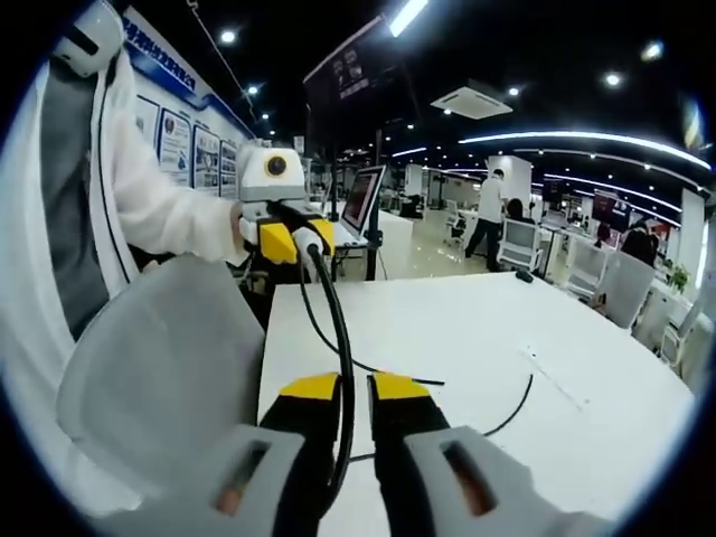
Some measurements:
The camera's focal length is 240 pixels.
Point (342, 231) is further than point (279, 226) by how much?

~688 millimeters.

Point (291, 299) is further than point (244, 368) by how much?

~295 millimeters.

Point (487, 224) is further than point (357, 217) by how much?

~2456 millimeters.

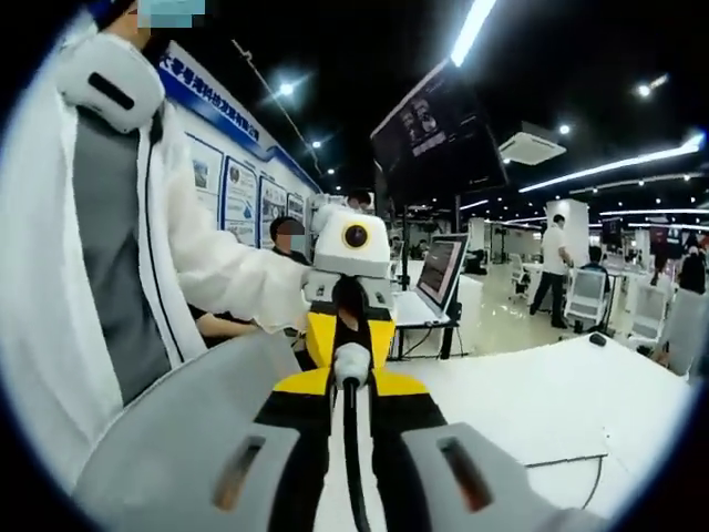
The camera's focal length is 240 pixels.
Point (254, 188) is further than point (229, 353) by how much?

~2063 millimeters.

Point (259, 247) is further than point (249, 286) by how much?

~2212 millimeters.

